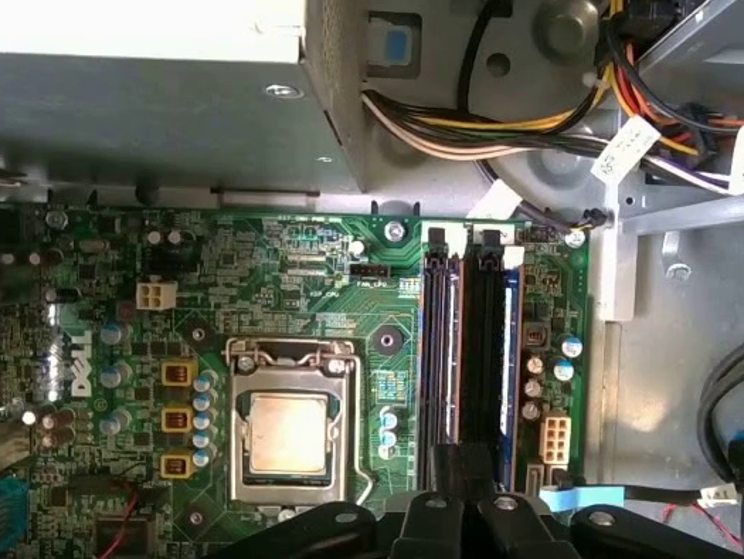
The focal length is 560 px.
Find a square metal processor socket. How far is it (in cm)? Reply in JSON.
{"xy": [289, 422], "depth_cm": 22.0}
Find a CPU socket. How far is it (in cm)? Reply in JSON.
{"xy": [295, 386], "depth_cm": 22.0}
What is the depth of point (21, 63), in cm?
8.3
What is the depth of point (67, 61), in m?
0.08
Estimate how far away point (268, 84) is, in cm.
9.0
